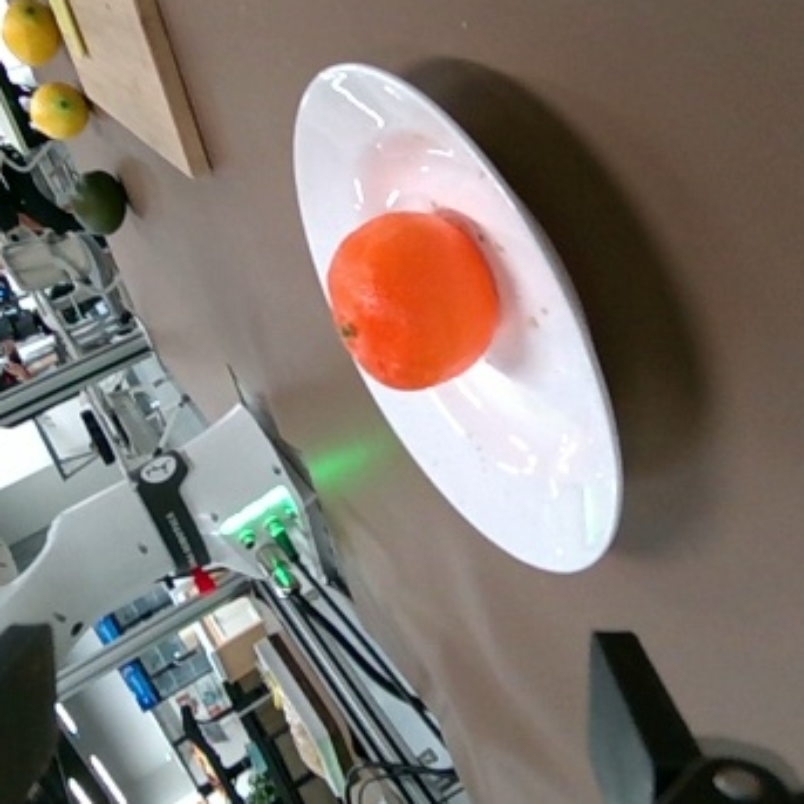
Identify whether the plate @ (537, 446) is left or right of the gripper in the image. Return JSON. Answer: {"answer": "right"}
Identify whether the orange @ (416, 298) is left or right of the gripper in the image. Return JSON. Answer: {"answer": "right"}
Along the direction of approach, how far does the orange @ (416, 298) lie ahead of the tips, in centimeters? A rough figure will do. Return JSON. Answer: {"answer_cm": 19}
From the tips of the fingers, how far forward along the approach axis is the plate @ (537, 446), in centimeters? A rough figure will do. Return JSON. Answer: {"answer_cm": 21}
